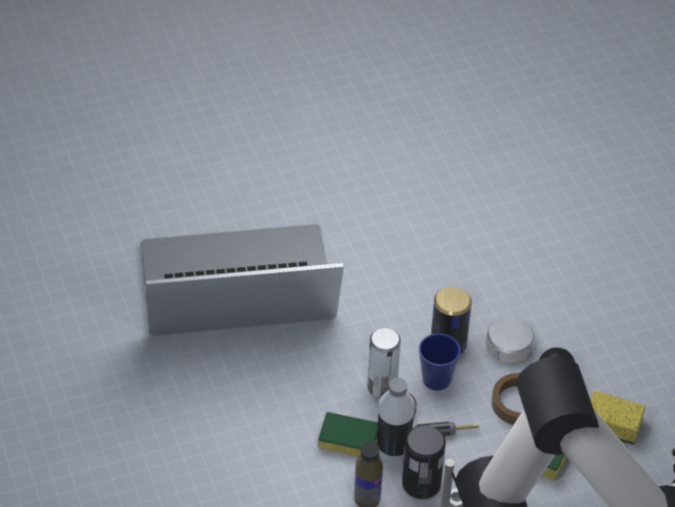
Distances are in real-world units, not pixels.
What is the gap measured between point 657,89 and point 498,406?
91.6cm

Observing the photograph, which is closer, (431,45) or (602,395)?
(602,395)

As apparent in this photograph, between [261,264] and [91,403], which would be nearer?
[91,403]

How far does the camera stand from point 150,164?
360.1 cm

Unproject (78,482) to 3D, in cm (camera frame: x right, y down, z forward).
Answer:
(-43.2, 38.0, 309.3)

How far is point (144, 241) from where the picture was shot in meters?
3.447

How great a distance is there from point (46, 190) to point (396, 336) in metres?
0.812

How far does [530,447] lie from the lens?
2782 mm

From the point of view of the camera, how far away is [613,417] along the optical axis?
3.156m

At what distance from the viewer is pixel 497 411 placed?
3198 mm

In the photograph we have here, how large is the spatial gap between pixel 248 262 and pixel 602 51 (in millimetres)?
941

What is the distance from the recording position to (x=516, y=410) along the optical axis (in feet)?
10.546

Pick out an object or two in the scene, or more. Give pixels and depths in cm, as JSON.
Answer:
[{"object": "can", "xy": [510, 340], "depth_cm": 327.5}]

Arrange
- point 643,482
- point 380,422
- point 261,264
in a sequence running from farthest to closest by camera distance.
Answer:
point 261,264, point 380,422, point 643,482

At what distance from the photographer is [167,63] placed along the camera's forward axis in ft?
12.458

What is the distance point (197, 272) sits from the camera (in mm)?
3397

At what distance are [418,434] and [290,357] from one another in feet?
1.165

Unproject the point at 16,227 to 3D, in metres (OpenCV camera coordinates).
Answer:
(-0.602, -0.048, 3.480)
